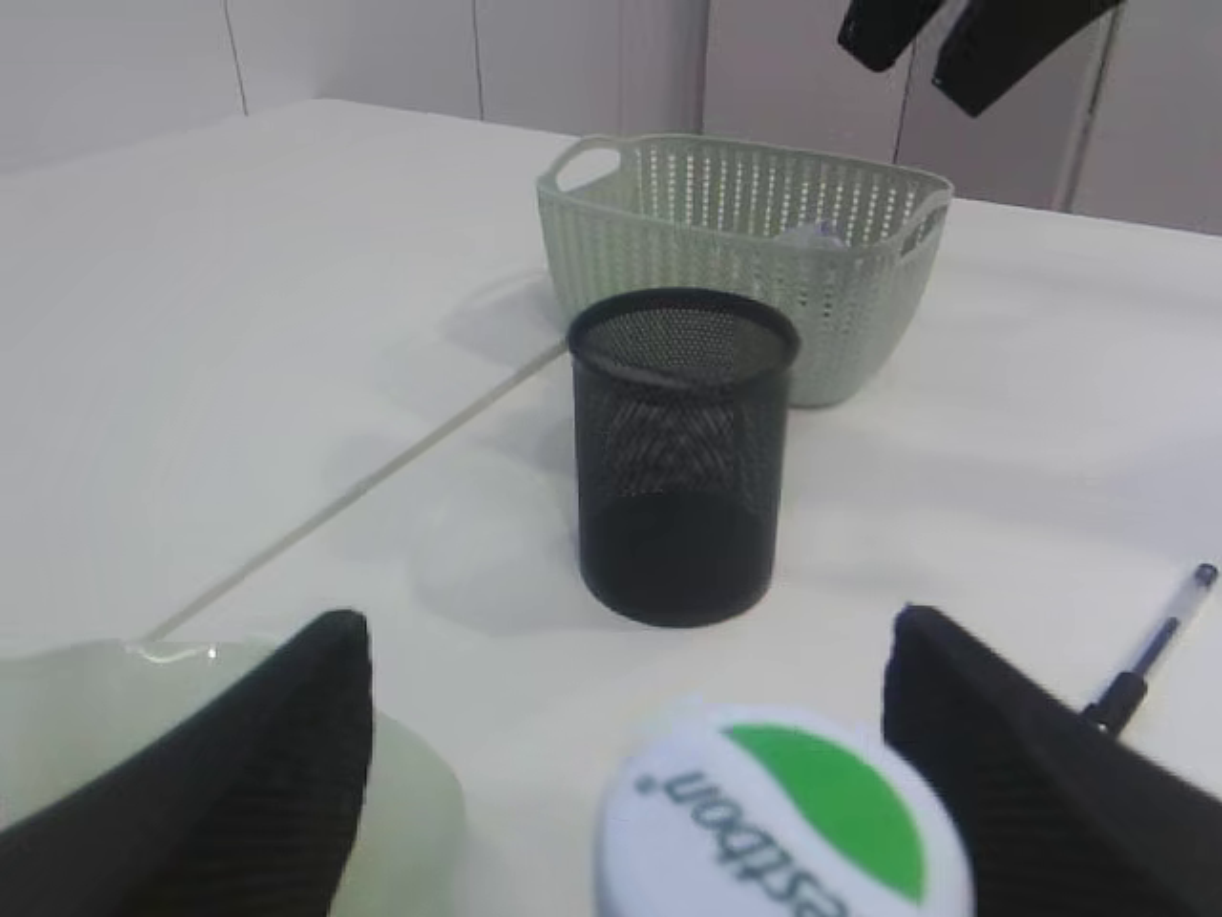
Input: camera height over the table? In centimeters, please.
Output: 25.1 centimetres
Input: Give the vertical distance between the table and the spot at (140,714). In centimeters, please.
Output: 4.4 centimetres
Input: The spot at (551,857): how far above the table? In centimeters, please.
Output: 0.0 centimetres
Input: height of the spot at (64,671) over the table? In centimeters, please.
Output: 5.3 centimetres
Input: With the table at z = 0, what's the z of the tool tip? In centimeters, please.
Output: 16.0 centimetres
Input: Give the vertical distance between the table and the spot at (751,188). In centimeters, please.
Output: 6.8 centimetres
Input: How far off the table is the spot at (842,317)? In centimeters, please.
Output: 5.8 centimetres
